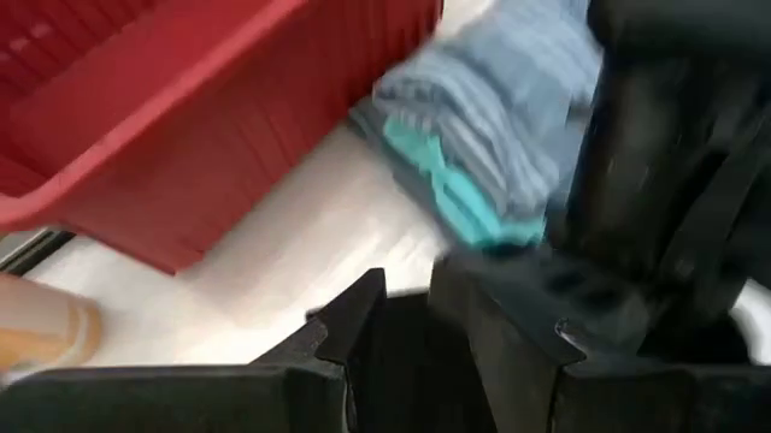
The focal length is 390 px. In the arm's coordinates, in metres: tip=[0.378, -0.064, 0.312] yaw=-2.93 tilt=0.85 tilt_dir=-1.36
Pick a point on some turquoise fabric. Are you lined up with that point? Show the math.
Turquoise fabric: at (466, 209)
Spot straight below the gripper: (401, 387)
Gap right in the image ≈ 0.067 m
Gap up in the image ≈ 0.158 m
Image right, in the arm's axes = (cos(yaw), sin(yaw)) = (cos(-2.93), sin(-2.93)) = (-0.978, -0.210)
Image up, in the arm's axes = (-sin(yaw), cos(yaw)) = (0.210, -0.978)
Move = gap right × image right + gap up × image up = 0.067 × (-0.978, -0.210) + 0.158 × (0.210, -0.978) = (-0.032, -0.169) m
Target = tip + move = (0.378, -0.064) + (-0.032, -0.169) = (0.346, -0.233) m
Length of the move = √((-0.032)² + (-0.169)²) = 0.172 m
Lined up (within 0.02 m)? 0.172 ≥ 0.02, so no
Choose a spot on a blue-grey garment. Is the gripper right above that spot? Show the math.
Blue-grey garment: at (488, 89)
Spot straight below the gripper: (401, 387)
Gap right in the image ≈ 0.078 m
Gap up in the image ≈ 0.231 m
Image right, in the arm's axes = (cos(yaw), sin(yaw)) = (cos(-2.93), sin(-2.93)) = (-0.978, -0.210)
Image up, in the arm's axes = (-sin(yaw), cos(yaw)) = (0.210, -0.978)
Move = gap right × image right + gap up × image up = 0.078 × (-0.978, -0.210) + 0.231 × (0.210, -0.978) = (-0.028, -0.242) m
Target = tip + move = (0.378, -0.064) + (-0.028, -0.242) = (0.350, -0.306) m
Length of the move = √((-0.028)² + (-0.242)²) = 0.244 m
Lined up (within 0.02 m)? 0.244 ≥ 0.02, so no
